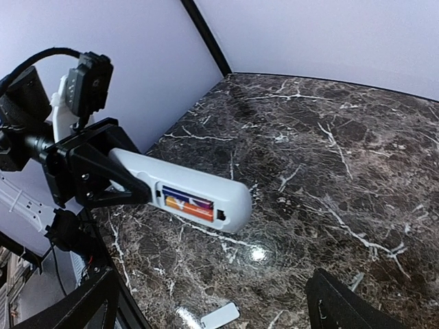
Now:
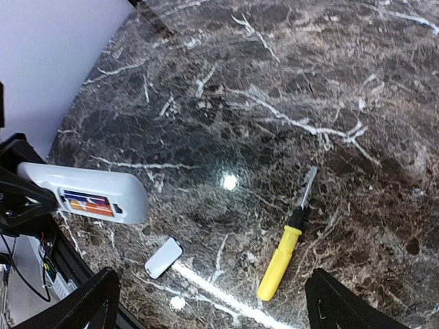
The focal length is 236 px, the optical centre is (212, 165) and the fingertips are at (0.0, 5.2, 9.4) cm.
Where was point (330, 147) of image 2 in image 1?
[377, 259]
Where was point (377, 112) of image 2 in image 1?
[417, 236]
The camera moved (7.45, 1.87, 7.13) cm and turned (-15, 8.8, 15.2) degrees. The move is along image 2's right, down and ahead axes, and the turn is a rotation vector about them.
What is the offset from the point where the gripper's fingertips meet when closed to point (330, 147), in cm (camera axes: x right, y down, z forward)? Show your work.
Same point in image 1: (377, 259)
Lens distortion: too large to triangulate
Depth ≈ 23.9 cm
Right of the camera ≈ 13.1 cm
Down from the camera ≈ -2.0 cm
From the fingertips = (right, down, depth) − fingertips = (13.1, -2.0, 23.9) − (0.0, 5.2, 9.4) = (13.1, -7.2, 14.5) cm
Would closing now pinch that exact spot? no
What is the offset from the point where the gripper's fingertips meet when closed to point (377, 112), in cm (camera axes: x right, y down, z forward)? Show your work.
Same point in image 1: (417, 236)
Lens distortion: too large to triangulate
Depth ≈ 22.2 cm
Right of the camera ≈ 19.1 cm
Down from the camera ≈ -6.1 cm
From the fingertips = (right, down, depth) − fingertips = (19.1, -6.1, 22.2) − (0.0, 5.2, 9.4) = (19.1, -11.3, 12.8) cm
Would closing now pinch that exact spot? no
